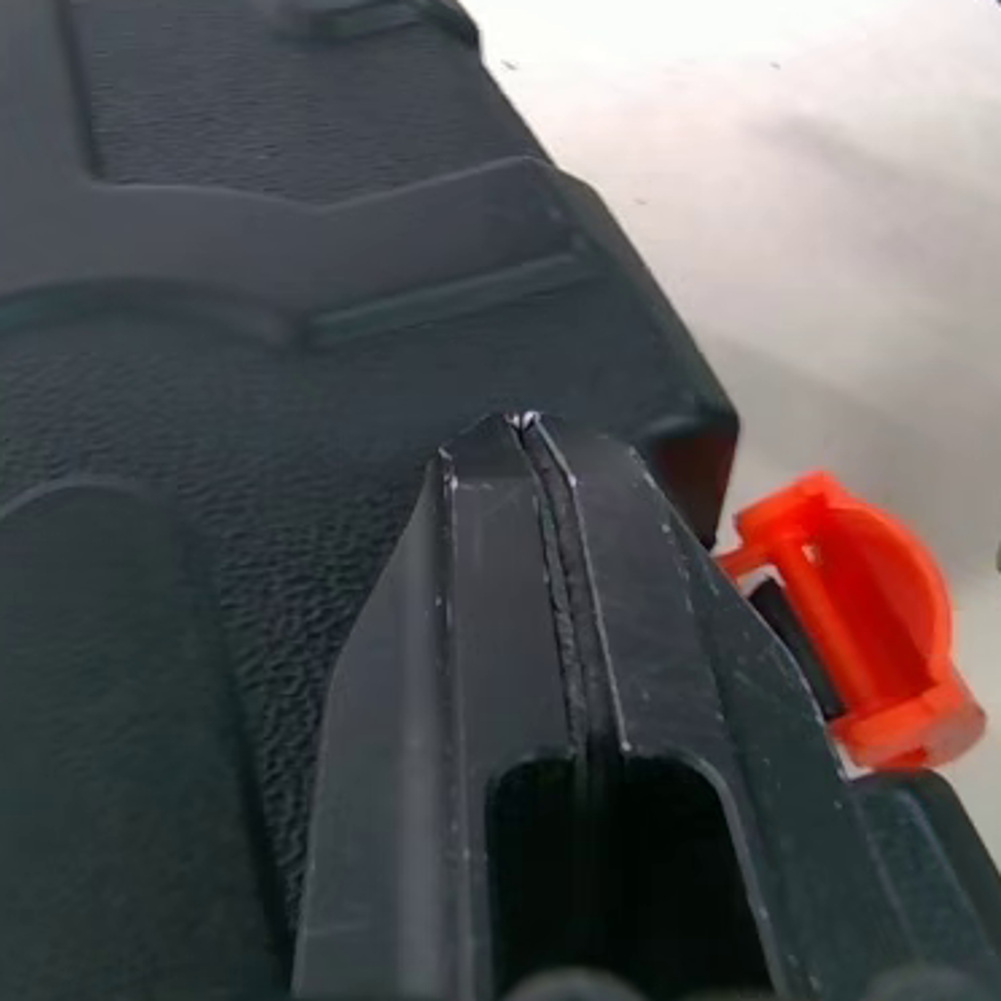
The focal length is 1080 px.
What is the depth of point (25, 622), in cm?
8.2
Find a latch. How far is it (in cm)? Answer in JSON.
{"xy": [854, 625], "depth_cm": 11.2}
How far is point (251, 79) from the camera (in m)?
0.132
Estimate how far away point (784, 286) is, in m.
0.200
